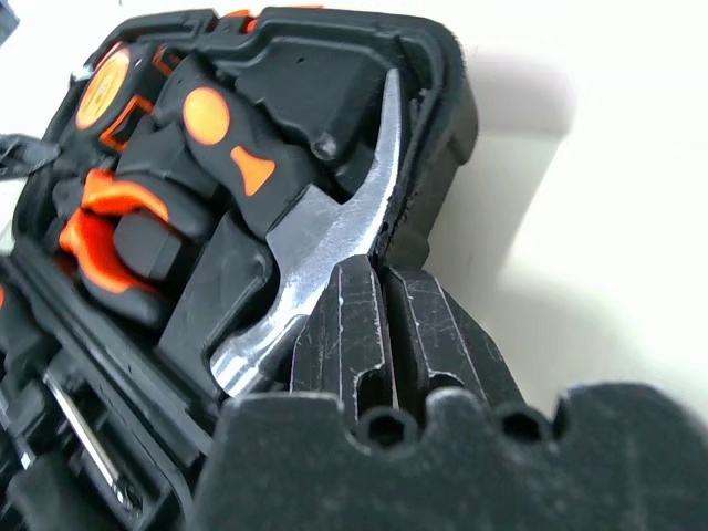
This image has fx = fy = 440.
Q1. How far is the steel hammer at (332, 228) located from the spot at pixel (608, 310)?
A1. 8.1 centimetres

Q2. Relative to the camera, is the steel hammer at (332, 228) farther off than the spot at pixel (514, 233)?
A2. no

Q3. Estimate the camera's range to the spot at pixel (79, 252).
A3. 18.5 centimetres

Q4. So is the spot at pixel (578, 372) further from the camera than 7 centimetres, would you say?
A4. yes

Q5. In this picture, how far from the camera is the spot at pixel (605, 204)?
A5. 13.2 centimetres

